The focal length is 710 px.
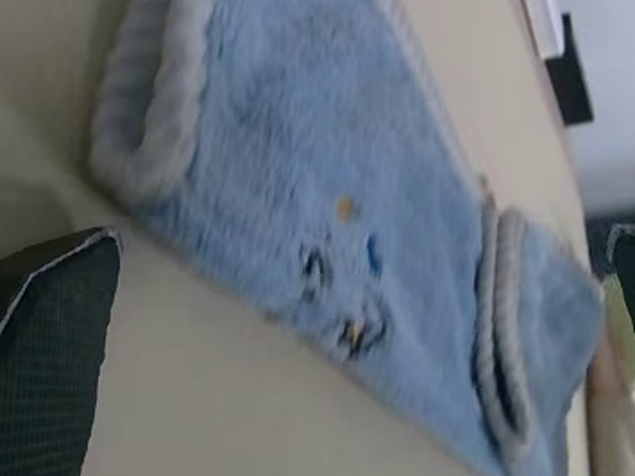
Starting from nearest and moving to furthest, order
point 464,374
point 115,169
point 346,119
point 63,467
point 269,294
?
point 63,467 → point 115,169 → point 269,294 → point 346,119 → point 464,374

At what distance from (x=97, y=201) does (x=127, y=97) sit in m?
0.015

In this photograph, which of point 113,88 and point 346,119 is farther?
point 346,119

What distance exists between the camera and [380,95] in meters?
0.183

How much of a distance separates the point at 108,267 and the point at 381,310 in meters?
0.087

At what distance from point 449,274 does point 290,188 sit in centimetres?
12.4

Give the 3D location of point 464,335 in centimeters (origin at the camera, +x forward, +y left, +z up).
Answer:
(24.7, -5.0, -3.3)

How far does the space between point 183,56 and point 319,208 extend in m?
0.047

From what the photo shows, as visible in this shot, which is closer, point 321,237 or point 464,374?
point 321,237

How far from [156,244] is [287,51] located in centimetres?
4.9

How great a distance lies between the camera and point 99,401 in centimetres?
9.1

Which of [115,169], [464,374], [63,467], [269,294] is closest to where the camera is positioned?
[63,467]

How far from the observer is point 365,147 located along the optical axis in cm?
16.8

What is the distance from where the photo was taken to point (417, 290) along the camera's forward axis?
0.666ft

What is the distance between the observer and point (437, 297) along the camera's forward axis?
0.222m

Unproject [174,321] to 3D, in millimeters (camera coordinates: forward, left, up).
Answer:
(106, 22, -12)

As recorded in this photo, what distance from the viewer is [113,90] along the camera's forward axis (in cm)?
9.9

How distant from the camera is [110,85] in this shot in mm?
99

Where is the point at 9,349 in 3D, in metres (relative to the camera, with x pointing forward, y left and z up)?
(0.066, 0.029, -0.010)

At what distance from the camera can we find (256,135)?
0.118m

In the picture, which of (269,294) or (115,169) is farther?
(269,294)

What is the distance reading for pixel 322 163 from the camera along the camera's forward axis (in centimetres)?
14.2
